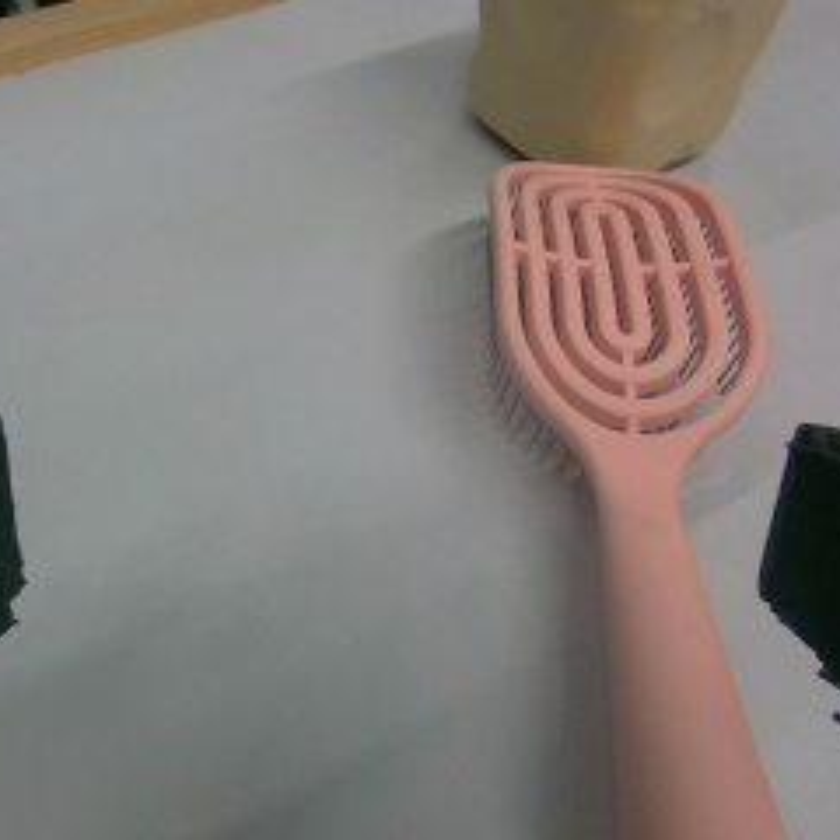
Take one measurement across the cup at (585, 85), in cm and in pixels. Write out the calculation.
Physical size ≈ 9.7 cm
Endpoints: (470, 85), (743, 85)
Size in pixels = 743 − 470 = 273 px
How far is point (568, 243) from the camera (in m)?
0.22
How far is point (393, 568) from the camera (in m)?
0.20
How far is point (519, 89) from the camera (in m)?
0.28
